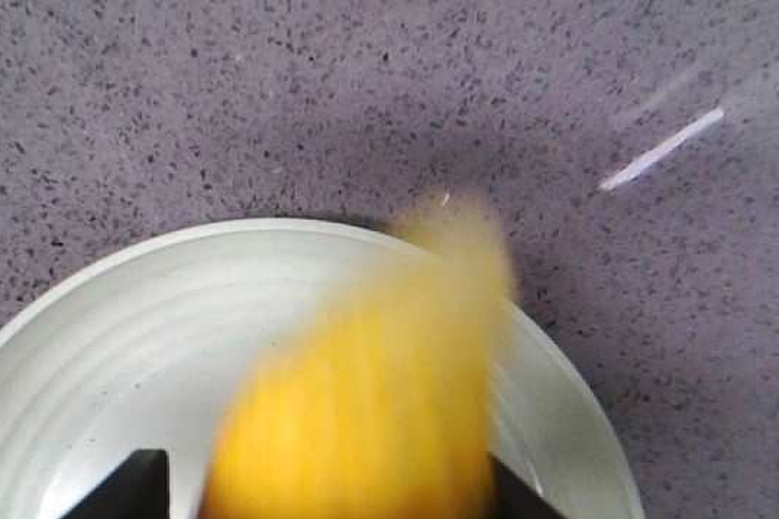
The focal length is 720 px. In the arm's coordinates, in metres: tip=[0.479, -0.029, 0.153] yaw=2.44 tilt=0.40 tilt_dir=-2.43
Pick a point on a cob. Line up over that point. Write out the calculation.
Cob: at (352, 473)
Going straight down, the gripper lands at: (316, 504)
Gap right in the image ~ 0.004 m
Gap up in the image ~ 0.010 m
Image right, in the arm's axes = (cos(yaw), sin(yaw)) = (cos(2.44), sin(2.44)) = (-0.764, 0.645)
Image up, in the arm's axes = (-sin(yaw), cos(yaw)) = (-0.645, -0.764)
Move = gap right * image right + gap up * image up = 0.004 * (-0.764, 0.645) + 0.010 * (-0.645, -0.764) = (-0.010, -0.005) m
New position = tip + move = (0.479, -0.029) + (-0.010, -0.005) = (0.469, -0.034) m
Distance to move = sqrt((-0.010)**2 + (-0.005)**2) = 0.011 m
Lined up before moving (within 0.02 m)? 0.011 < 0.02, so yes
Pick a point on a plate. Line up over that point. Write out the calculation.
Plate: at (131, 357)
Going straight down, the gripper lands at: (316, 504)
Gap right in the image ~ -0.046 m
Gap up in the image ~ 0.023 m
Image right, in the arm's axes = (cos(yaw), sin(yaw)) = (cos(2.44), sin(2.44)) = (-0.764, 0.645)
Image up, in the arm's axes = (-sin(yaw), cos(yaw)) = (-0.645, -0.764)
Move = gap right * image right + gap up * image up = -0.046 * (-0.764, 0.645) + 0.023 * (-0.645, -0.764) = (0.020, -0.047) m
New position = tip + move = (0.479, -0.029) + (0.020, -0.047) = (0.499, -0.076) m
Distance to move = sqrt(0.020**2 + (-0.047)**2) = 0.051 m
Lined up before moving (within 0.02 m)? 0.051 >= 0.02, so no
